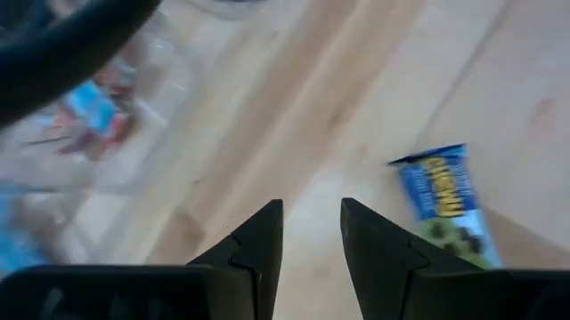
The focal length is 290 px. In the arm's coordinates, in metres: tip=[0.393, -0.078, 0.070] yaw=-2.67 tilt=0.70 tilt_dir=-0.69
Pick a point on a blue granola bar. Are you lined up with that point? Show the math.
Blue granola bar: at (443, 212)
Where the gripper would land if lowered vertically: (344, 226)
Error right in the picture: about 0.054 m
Error up in the picture: about 0.005 m
Picture right, in the arm's axes = (cos(yaw), sin(yaw)) = (cos(-2.67), sin(-2.67)) = (-0.891, -0.454)
Picture up, in the arm's axes = (-sin(yaw), cos(yaw)) = (0.454, -0.891)
Move = error right * picture right + error up * picture up = 0.054 * (-0.891, -0.454) + 0.005 * (0.454, -0.891) = (-0.046, -0.029) m
New position = tip + move = (0.393, -0.078) + (-0.046, -0.029) = (0.347, -0.107) m
Length of the move = sqrt((-0.046)^2 + (-0.029)^2) = 0.054 m
Lined up (within 0.02 m)? 0.054 >= 0.02, so no
